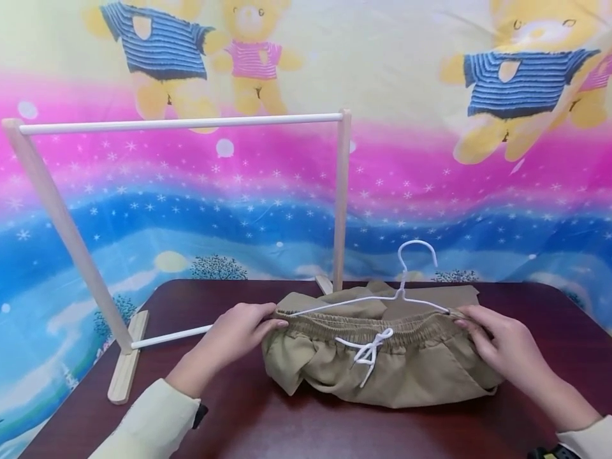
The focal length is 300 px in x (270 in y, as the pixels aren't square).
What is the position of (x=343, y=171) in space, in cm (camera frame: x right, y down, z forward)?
(6.5, -11.1, 51.5)

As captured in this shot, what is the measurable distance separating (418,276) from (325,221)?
0.309 meters

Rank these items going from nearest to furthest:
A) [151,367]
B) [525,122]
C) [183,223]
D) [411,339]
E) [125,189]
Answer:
[411,339]
[525,122]
[151,367]
[125,189]
[183,223]

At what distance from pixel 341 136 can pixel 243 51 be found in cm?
24.2

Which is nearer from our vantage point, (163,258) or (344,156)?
(344,156)

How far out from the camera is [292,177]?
650mm

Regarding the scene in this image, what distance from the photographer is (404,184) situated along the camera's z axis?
1.875 feet

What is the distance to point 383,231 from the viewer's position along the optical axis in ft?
2.114

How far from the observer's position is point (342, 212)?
1.811 ft

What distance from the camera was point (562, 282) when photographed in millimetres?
732

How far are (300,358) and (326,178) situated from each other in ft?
1.199

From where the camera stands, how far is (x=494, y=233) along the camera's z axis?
69.5 cm

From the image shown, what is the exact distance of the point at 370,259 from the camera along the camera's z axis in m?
0.712

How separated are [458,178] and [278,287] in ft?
1.665

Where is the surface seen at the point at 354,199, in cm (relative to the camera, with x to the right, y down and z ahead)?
(9.9, -6.8, 60.6)

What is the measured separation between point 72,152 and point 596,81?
3.014 feet

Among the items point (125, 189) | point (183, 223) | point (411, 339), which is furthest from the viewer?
point (183, 223)

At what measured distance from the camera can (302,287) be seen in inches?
30.32

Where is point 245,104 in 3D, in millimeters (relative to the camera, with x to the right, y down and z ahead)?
(-114, -266, 579)

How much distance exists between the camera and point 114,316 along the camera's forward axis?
51.8 cm

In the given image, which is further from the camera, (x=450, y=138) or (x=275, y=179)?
(x=275, y=179)

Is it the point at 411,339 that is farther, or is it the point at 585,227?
the point at 585,227

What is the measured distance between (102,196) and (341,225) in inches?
18.13
